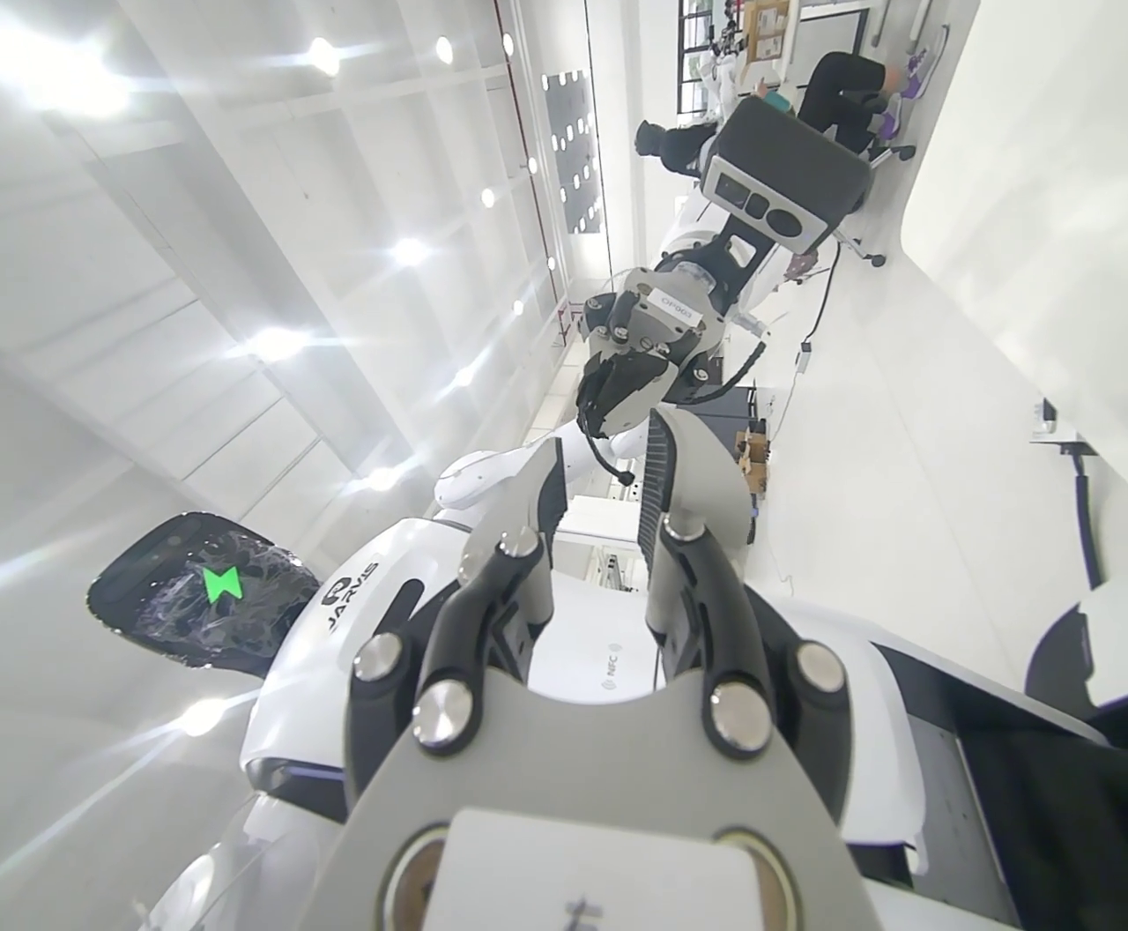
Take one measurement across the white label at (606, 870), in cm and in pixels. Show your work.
True span ≈ 4.0 cm
Opposite edges: (440, 870), (754, 870)
Span in pixels = 754 - 440 = 314 px
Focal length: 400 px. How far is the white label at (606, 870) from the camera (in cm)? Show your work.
Distance = focal length · true span / span in pixels = 400 · 4.0 / 314 = 5.1 cm
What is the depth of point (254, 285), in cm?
321.9
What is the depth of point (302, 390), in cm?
360.5
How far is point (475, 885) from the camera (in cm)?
4.9
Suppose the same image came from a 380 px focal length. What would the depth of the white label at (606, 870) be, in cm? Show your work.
Distance = focal length · true span / span in pixels = 380 · 4.0 / 314 = 4.8 cm
